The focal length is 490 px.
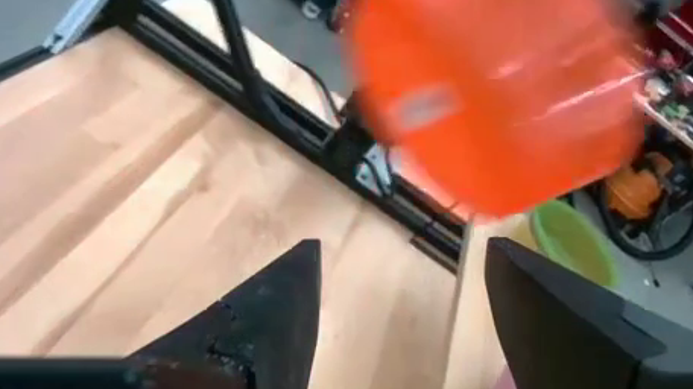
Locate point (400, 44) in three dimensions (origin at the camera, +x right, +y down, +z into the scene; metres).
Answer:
(0.017, -0.047, 0.152)

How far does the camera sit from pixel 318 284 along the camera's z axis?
9.9cm

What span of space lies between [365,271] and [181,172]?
0.256 m

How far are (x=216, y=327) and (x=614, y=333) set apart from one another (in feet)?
0.172

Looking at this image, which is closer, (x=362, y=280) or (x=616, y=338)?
(x=616, y=338)

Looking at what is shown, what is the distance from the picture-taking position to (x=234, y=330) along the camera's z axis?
66 millimetres

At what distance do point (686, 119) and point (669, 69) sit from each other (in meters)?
0.337

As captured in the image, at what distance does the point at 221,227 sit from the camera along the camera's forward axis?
55.9 cm

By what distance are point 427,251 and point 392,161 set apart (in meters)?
0.148

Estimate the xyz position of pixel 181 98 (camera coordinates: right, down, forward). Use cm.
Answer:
(-21.7, -12.7, 64.4)

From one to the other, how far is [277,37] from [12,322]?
2.244m

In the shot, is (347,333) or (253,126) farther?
(253,126)

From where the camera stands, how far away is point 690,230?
311.1 centimetres

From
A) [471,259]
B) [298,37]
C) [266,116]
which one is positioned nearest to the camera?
[471,259]

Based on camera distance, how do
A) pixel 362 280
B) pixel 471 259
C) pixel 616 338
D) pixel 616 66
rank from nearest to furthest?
pixel 616 338
pixel 616 66
pixel 471 259
pixel 362 280

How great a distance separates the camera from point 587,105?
0.137 meters

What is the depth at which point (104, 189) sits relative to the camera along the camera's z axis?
20.09 inches

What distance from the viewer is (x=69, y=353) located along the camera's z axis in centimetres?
40.8

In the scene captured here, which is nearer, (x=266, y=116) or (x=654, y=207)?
(x=266, y=116)

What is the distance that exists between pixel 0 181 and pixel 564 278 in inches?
20.50

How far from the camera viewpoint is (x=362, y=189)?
0.708 metres

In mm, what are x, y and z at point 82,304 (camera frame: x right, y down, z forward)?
(-230, 96, 435)

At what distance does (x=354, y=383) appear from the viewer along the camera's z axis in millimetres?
530
